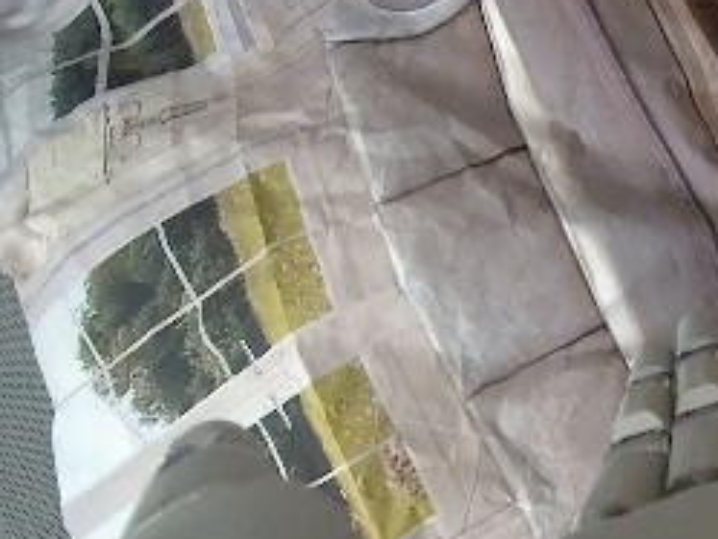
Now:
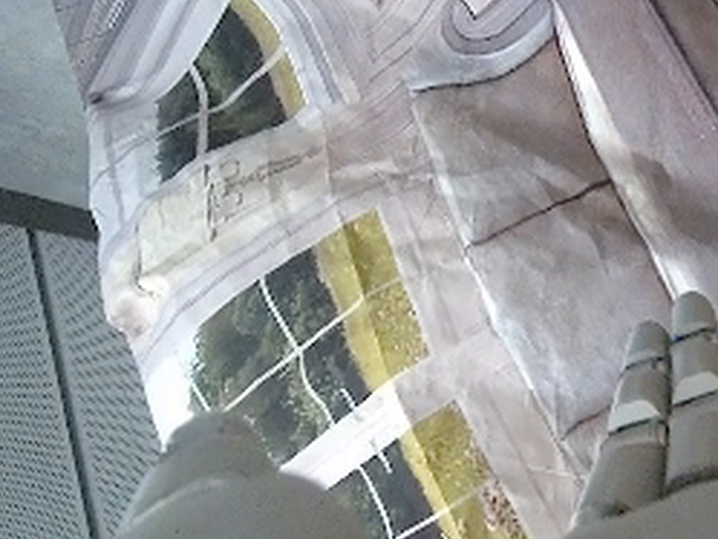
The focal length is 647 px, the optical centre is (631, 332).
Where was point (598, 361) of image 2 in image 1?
[507, 326]
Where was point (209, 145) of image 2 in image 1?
[108, 83]
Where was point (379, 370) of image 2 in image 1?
[280, 323]
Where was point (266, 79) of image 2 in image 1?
[175, 19]
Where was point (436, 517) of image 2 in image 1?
[335, 473]
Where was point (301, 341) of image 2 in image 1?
[199, 291]
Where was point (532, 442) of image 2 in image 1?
[435, 402]
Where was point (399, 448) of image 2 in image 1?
[299, 403]
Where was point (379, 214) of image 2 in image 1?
[286, 166]
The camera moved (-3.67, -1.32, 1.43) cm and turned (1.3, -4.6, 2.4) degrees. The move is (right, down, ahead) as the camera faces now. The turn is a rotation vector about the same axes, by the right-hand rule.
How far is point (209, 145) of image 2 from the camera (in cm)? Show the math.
Match in image 1: (108, 83)
Lens distortion: small, but non-square pixels can throw off triangulation
Depth by eye ≈ 70.5 cm
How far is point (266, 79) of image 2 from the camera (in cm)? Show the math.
Match in image 1: (175, 19)
Lens distortion: small, but non-square pixels can throw off triangulation
Depth by eye ≈ 73.2 cm
